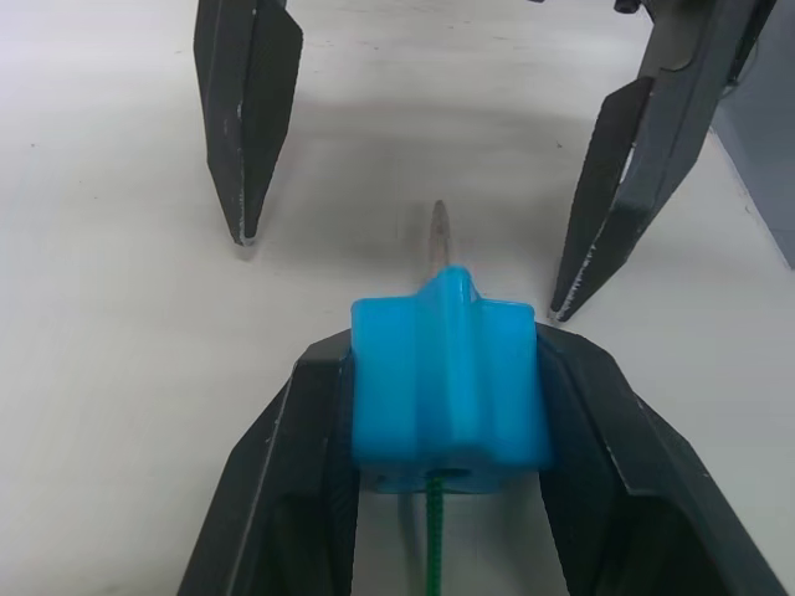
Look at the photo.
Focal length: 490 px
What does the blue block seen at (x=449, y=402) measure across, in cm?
2.9 centimeters.
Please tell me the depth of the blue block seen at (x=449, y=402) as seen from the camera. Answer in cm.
6.9 centimeters.
